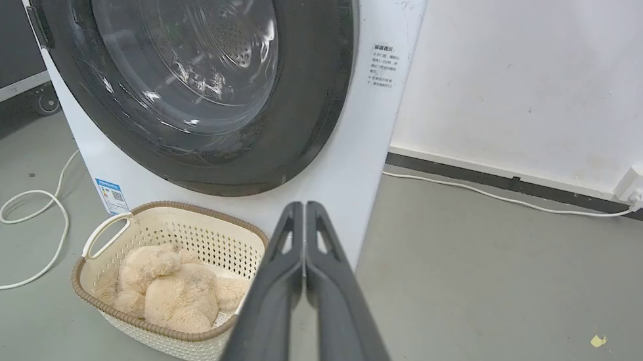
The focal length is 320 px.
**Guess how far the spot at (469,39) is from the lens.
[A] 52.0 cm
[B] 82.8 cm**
[B] 82.8 cm

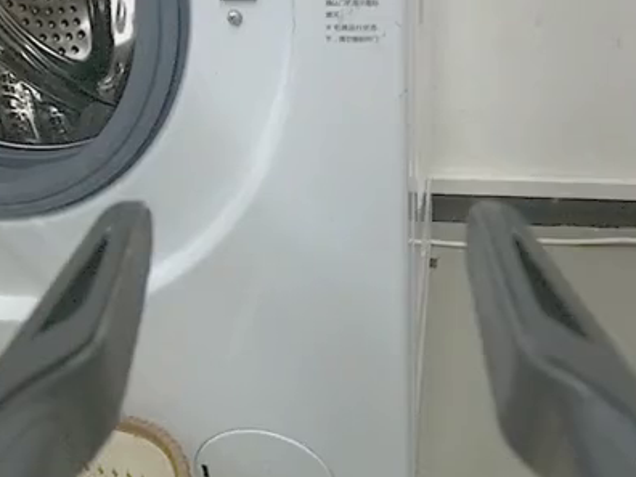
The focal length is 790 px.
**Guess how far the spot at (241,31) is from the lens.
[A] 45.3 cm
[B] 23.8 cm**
[A] 45.3 cm

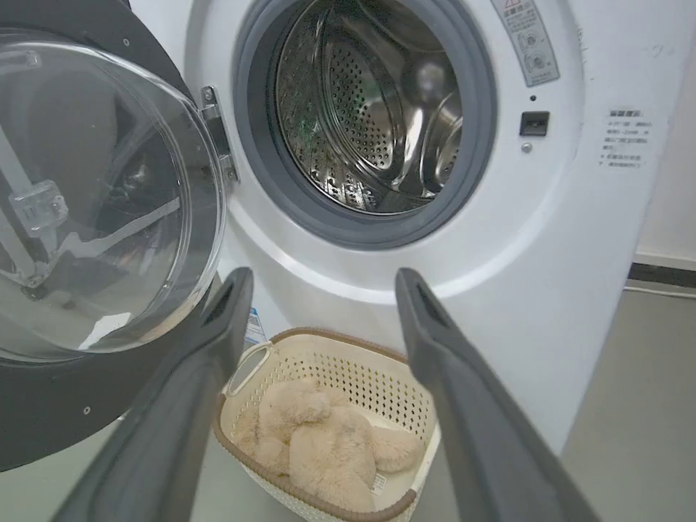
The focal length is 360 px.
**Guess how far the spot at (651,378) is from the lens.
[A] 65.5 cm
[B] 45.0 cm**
[A] 65.5 cm

